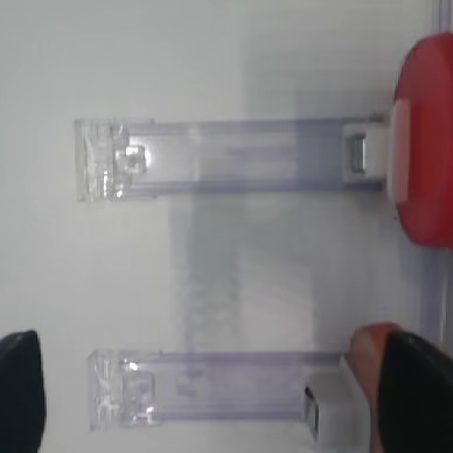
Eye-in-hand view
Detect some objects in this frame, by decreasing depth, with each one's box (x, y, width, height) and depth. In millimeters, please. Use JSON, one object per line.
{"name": "clear plastic strip", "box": [88, 351, 252, 79], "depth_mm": 296}
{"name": "clear plastic strip", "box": [76, 118, 306, 83], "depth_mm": 281}

